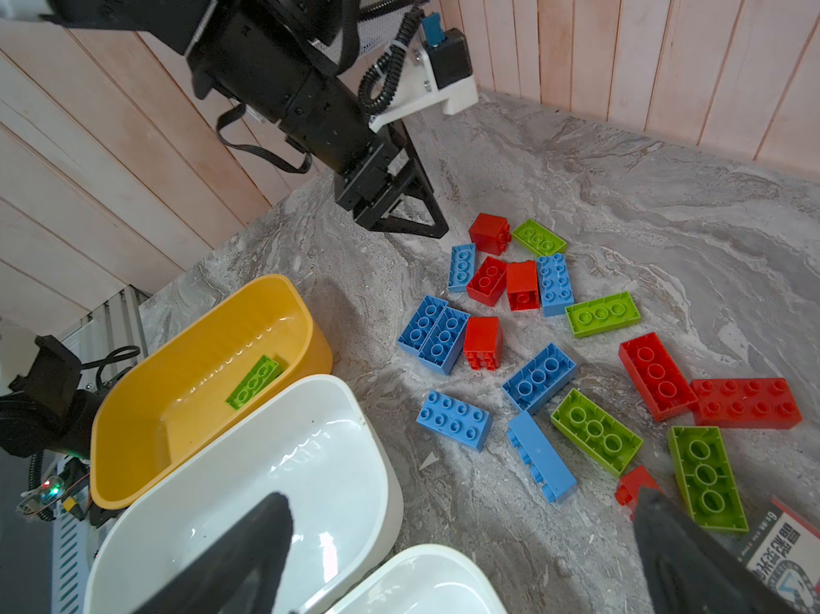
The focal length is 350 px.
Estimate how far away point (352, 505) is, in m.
0.319
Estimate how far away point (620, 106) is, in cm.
54.1
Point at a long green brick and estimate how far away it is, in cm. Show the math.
Position in the image: (594, 430)
Opposite edges: (582, 450), (609, 414)
Apparent size = √((609 − 582)² + (450 − 414)²) = 45 px
Real size ≈ 3.7 cm
Depth = focal length × real size / apparent size = 350 × 3.7 / 45 = 28.8 cm
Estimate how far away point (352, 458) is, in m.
0.344
